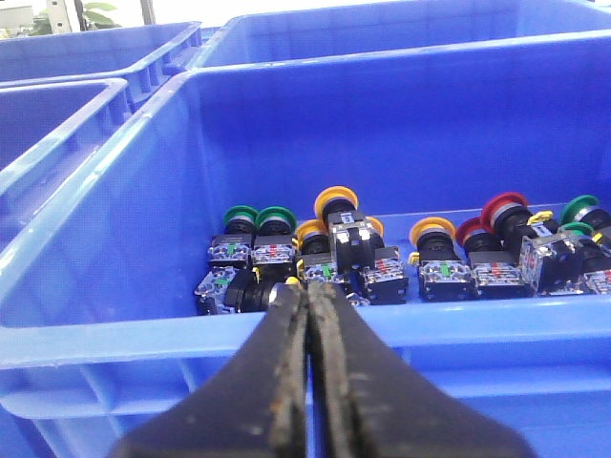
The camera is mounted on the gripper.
Give the depth of the red button near (503, 213) relative to the camera. 36.8 cm
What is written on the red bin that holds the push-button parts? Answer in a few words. The bin is blue, with no visible writing.
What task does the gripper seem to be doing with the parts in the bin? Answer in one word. Picking
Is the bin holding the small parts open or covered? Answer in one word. Open
Report the depth value at the yellow button near (336, 200). 40.1 cm
